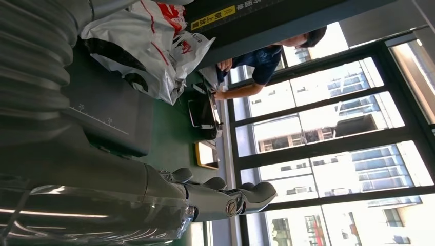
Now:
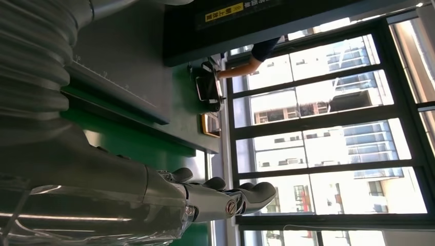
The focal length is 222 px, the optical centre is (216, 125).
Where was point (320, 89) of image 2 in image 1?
[324, 114]
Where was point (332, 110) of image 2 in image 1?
[337, 135]
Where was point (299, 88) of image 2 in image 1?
[302, 114]
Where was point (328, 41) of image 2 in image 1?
[328, 65]
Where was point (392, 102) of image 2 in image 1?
[402, 124]
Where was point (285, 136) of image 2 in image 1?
[292, 163]
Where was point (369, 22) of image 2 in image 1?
[366, 47]
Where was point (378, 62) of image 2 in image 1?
[379, 85]
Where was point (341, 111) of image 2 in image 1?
[347, 136]
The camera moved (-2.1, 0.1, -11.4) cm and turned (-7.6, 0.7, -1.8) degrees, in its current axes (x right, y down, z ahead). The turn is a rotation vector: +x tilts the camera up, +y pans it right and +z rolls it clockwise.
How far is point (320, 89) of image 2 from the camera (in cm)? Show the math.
In image 1: (324, 114)
Lens distortion: small
Without the rotation = (324, 114) rotated by (7.6, -0.7, 1.8) degrees = (323, 88)
Parallax in x = 323 - 320 = 3 px, too small to triangulate
Depth by eye ≈ 298.1 cm
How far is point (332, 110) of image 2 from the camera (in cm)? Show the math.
In image 1: (337, 135)
Lens distortion: small
Without the rotation = (337, 135) rotated by (7.6, -0.7, 1.8) degrees = (334, 109)
Parallax in x = 334 - 332 = 2 px, too small to triangulate
Depth by eye ≈ 286.2 cm
